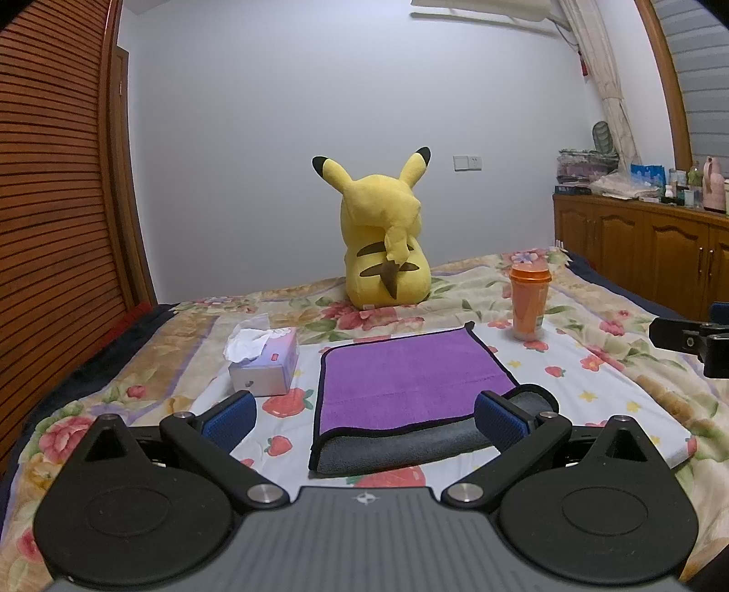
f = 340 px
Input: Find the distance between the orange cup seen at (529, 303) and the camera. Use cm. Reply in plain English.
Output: About 57.1 cm.
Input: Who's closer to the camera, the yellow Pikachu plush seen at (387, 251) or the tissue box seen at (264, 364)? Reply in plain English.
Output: The tissue box sits closer.
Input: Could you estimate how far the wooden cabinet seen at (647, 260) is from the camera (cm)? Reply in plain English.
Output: 114.8 cm, roughly.
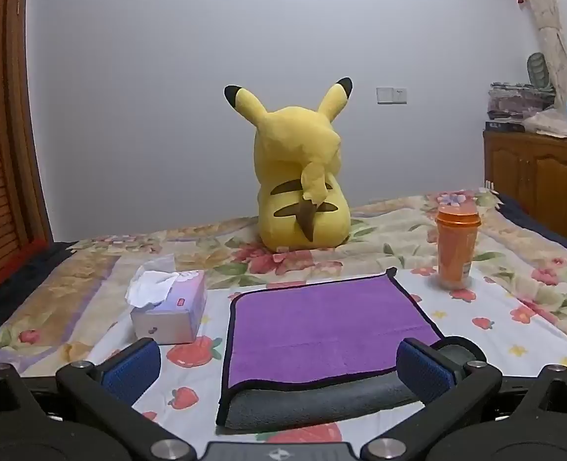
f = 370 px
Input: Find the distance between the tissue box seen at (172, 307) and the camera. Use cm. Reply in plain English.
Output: About 49.5 cm.
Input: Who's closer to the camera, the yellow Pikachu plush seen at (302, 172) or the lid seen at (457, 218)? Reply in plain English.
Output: The lid sits closer.
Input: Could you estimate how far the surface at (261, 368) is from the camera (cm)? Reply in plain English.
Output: 43.0 cm, roughly.
